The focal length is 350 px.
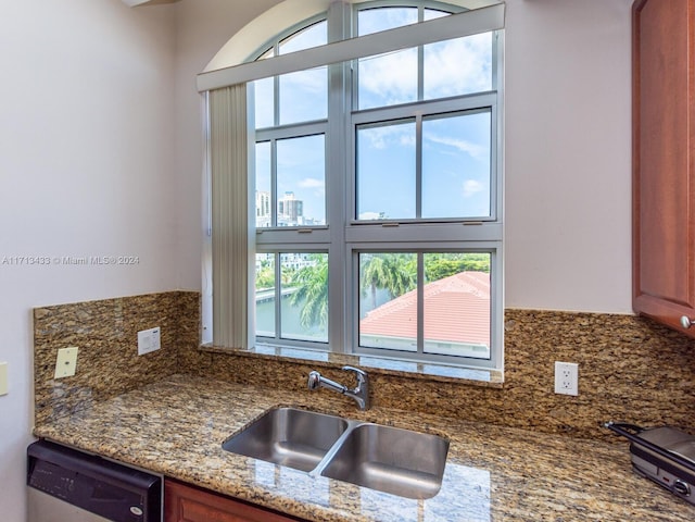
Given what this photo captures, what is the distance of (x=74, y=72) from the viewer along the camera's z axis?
1.39m

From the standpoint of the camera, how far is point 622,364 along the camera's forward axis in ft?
3.74

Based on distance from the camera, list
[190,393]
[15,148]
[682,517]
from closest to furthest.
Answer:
[682,517]
[15,148]
[190,393]

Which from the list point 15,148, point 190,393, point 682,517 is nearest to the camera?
point 682,517

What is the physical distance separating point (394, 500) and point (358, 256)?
106cm

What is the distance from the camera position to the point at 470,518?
2.70ft

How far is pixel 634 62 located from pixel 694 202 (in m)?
0.60

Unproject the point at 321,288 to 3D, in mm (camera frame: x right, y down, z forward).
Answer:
(-131, 142, 1813)

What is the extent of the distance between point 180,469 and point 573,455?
1.18 meters

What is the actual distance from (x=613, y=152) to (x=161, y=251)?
1.93m

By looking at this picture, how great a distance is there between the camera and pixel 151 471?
107 centimetres

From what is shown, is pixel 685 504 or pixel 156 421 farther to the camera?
pixel 156 421

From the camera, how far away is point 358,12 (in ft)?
5.74

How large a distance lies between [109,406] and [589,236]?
1.92 meters

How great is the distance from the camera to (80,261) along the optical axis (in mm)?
1417

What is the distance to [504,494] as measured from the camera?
91 centimetres

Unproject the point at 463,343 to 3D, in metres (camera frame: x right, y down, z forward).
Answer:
(0.51, 0.36, 1.57)

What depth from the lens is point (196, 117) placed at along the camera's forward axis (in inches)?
71.3

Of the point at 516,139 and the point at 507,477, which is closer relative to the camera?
the point at 507,477

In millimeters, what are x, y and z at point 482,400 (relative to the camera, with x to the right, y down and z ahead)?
(499, 515, 1301)

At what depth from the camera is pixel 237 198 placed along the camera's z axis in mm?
1745

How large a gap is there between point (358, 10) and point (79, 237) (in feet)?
5.40

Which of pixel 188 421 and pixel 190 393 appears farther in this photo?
pixel 190 393
